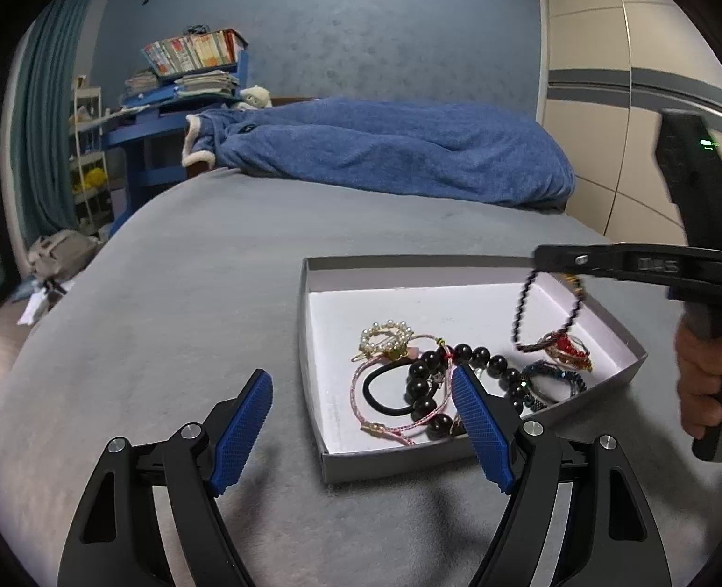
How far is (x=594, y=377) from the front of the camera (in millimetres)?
188

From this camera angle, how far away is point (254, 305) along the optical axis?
0.816ft

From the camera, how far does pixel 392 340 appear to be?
21.6 centimetres

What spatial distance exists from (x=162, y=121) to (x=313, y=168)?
863 millimetres

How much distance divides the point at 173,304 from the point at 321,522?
0.747 feet

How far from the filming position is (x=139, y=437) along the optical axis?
0.118 metres

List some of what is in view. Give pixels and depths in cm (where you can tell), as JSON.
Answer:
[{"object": "shallow grey box", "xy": [314, 350]}, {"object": "blue blanket", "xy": [386, 148], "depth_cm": 82.0}, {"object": "dark bead bracelet", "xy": [545, 307]}, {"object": "pearl hair clip", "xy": [386, 337]}, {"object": "black hair tie", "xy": [386, 396]}, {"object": "black bead bracelet", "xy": [463, 353]}]

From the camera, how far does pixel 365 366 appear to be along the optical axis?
196mm

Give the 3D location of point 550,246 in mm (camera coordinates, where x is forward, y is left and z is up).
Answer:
(152, -120, 30)

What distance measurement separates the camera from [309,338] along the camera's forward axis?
0.204 meters

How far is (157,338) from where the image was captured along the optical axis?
193mm

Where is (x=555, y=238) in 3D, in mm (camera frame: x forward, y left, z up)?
(576, -473, 135)

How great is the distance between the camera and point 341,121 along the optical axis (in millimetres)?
951

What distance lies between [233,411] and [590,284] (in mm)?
517

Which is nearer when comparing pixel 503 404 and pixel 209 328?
pixel 503 404

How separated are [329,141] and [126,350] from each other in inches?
33.37

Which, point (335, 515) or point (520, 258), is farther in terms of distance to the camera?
point (520, 258)

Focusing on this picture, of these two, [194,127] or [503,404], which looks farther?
[194,127]
